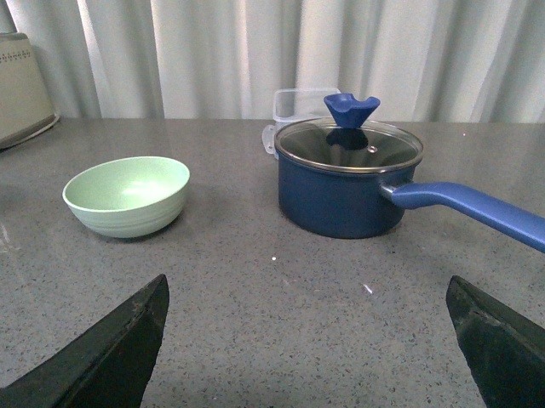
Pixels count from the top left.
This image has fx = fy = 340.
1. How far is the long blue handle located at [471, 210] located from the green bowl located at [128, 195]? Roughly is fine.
383 mm
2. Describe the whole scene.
Several household items sit on a speckled grey surface, with a light curtain hanging behind it. Some kitchenware stands toward the middle and back, and a beige object is partly visible at the left edge. Two dark gripper fingers reach in from the bottom corners.
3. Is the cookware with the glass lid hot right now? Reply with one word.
Unknown
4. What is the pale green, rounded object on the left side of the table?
A bowl
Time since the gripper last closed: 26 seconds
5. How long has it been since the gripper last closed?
26 seconds
